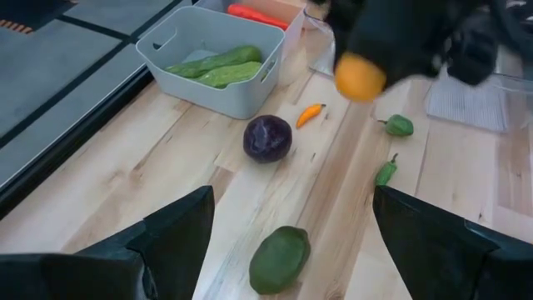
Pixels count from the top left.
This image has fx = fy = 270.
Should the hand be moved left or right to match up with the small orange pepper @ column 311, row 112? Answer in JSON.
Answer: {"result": "right"}
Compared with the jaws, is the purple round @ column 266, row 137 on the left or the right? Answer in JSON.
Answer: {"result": "left"}
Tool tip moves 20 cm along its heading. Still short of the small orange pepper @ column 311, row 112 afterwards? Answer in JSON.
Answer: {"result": true}
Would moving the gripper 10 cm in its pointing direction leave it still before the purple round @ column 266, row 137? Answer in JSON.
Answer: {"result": true}
